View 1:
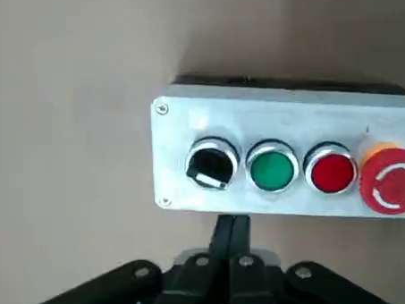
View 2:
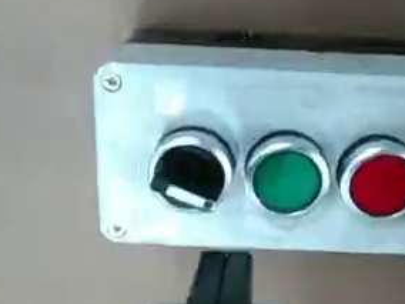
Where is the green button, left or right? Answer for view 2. right
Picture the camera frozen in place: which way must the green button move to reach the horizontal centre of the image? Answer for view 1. left
